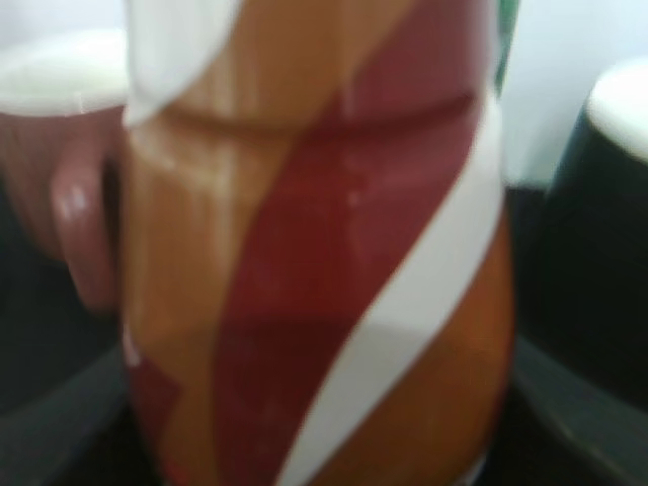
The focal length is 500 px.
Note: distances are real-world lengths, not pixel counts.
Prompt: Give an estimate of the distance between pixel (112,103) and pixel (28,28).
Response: ~18.4 centimetres

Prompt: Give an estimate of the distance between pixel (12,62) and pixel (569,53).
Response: ~30.1 centimetres

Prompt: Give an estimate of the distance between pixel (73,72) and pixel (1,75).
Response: ~3.6 centimetres

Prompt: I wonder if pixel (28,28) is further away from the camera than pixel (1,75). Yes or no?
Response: yes

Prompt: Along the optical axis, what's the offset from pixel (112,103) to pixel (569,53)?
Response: ~9.1 centimetres

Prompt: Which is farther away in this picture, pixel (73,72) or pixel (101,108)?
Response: pixel (73,72)

